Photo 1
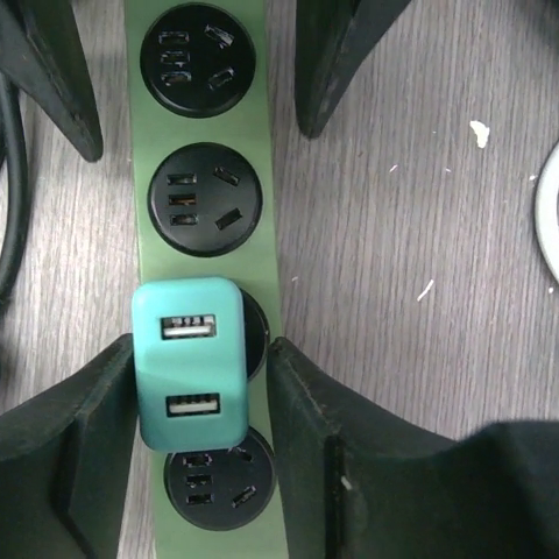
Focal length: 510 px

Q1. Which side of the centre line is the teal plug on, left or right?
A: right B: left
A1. B

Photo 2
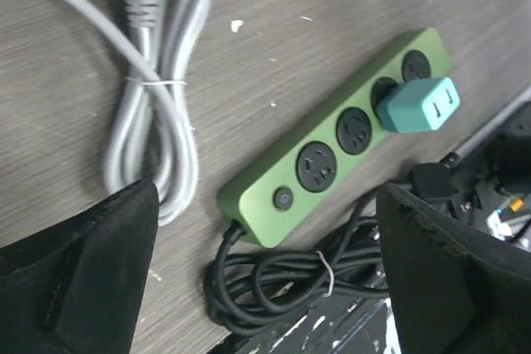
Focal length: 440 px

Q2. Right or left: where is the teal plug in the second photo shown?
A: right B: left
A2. A

